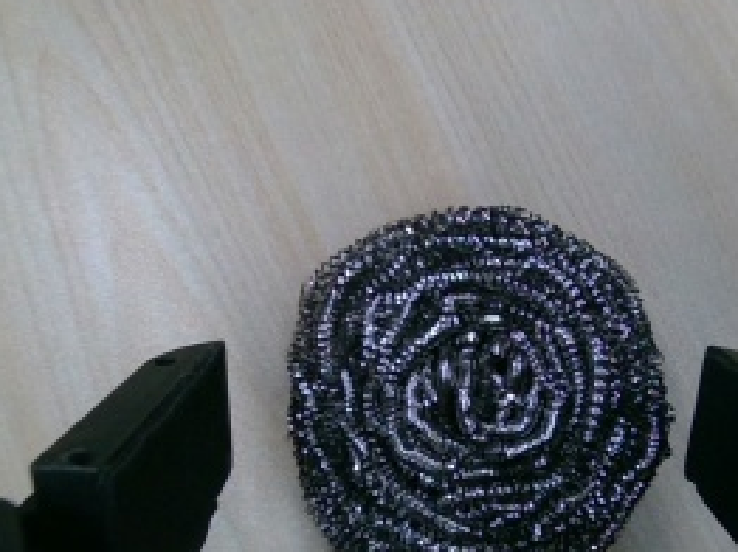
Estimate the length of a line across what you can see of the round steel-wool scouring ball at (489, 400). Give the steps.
Physical size ≈ 5.6 cm
Edge pixels: (295, 439), (659, 367)
Size in pixels = sqrt((659 - 295)^2 + (439 - 367)^2) = 371 px
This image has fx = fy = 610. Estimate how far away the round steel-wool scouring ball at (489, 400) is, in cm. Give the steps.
Depth = focal length * physical size / size in pixels = 610 * 5.6 / 371 = 9.2 cm
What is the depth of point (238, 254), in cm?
12.7
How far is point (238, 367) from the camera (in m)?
0.13
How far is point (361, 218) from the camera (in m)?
0.13
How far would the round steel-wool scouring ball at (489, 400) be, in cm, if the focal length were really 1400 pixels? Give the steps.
Depth = focal length * physical size / size in pixels = 1400 * 5.6 / 371 = 21.1 cm
